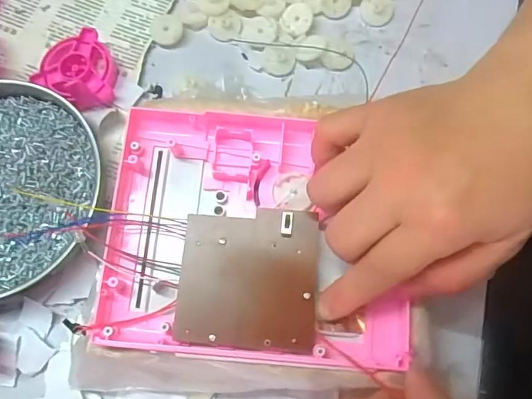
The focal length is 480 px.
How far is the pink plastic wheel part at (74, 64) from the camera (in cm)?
31.6
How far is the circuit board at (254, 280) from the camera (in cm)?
25.4
